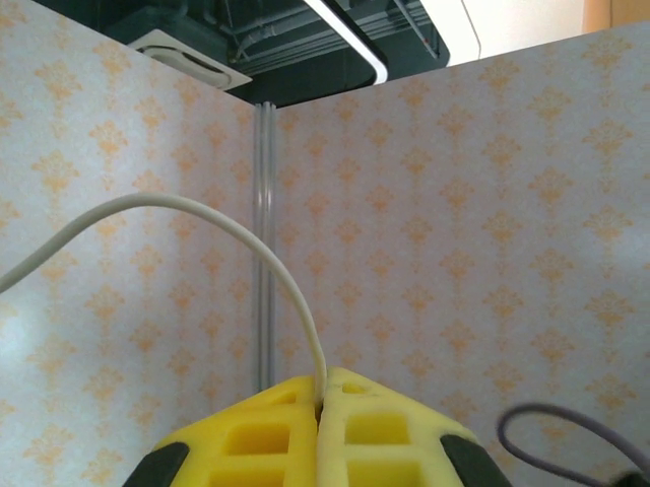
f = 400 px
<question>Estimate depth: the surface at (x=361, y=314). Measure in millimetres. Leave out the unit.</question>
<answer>781</answer>
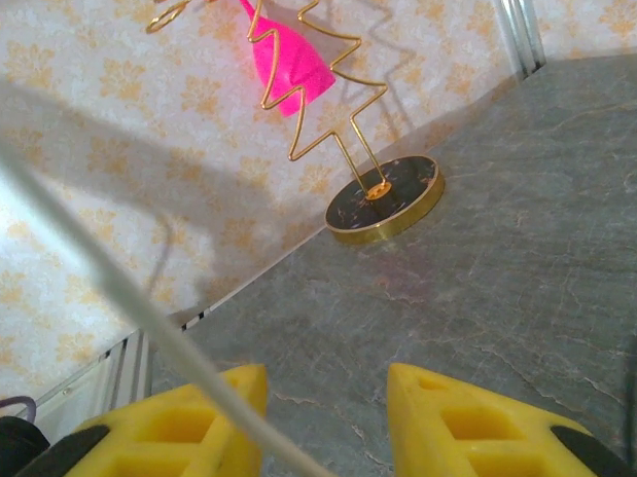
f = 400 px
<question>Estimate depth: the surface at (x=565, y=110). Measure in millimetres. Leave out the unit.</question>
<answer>461</answer>
